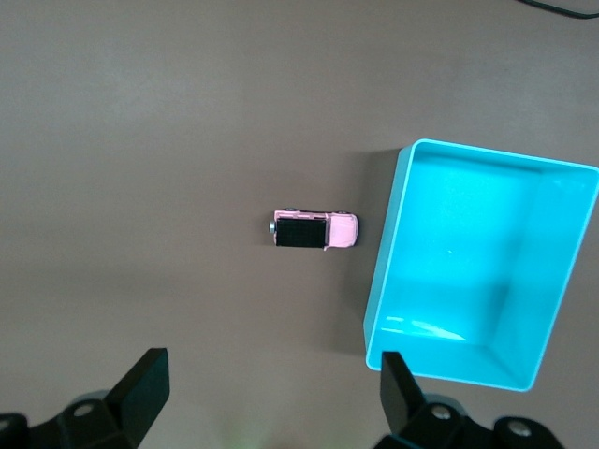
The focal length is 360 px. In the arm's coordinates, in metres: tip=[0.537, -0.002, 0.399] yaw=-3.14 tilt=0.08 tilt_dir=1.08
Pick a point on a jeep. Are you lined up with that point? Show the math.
Jeep: at (313, 230)
Spot straight below the gripper: (301, 221)
Gap right in the image ≈ 0.016 m
Gap up in the image ≈ -0.013 m
Image right, in the arm's axes = (cos(yaw), sin(yaw)) = (cos(-3.14), sin(-3.14)) = (-1.000, -0.002)
Image up, in the arm's axes = (-sin(yaw), cos(yaw)) = (0.002, -1.000)
Move = gap right × image right + gap up × image up = 0.016 × (-1.000, -0.002) + (-0.013) × (0.002, -1.000) = (-0.016, 0.013) m
New position = tip + move = (0.537, -0.002) + (-0.016, 0.013) = (0.521, 0.011) m
Distance to move = √((-0.016)² + 0.013²) = 0.021 m
Lined up (within 0.02 m)? 0.021 ≥ 0.02, so no
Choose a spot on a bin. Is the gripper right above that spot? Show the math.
Bin: at (383, 271)
Spot straight below the gripper: (301, 221)
Gap right in the image ≈ 0.107 m
Gap up in the image ≈ -0.058 m
Image right, in the arm's axes = (cos(yaw), sin(yaw)) = (cos(-3.14), sin(-3.14)) = (-1.000, -0.002)
Image up, in the arm's axes = (-sin(yaw), cos(yaw)) = (0.002, -1.000)
Move = gap right × image right + gap up × image up = 0.107 × (-1.000, -0.002) + (-0.058) × (0.002, -1.000) = (-0.107, 0.058) m
New position = tip + move = (0.537, -0.002) + (-0.107, 0.058) = (0.430, 0.056) m
Distance to move = √((-0.107)² + 0.058²) = 0.122 m
Lined up (within 0.02 m)? 0.122 ≥ 0.02, so no
